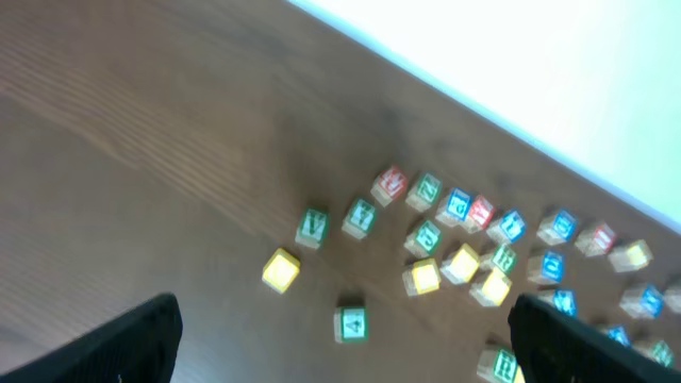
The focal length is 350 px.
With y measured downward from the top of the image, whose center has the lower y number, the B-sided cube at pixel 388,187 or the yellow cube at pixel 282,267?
The B-sided cube.
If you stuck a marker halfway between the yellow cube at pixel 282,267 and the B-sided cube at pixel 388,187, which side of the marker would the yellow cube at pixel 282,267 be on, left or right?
Left.
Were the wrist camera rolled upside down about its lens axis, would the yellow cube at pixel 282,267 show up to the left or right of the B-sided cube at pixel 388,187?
Right.
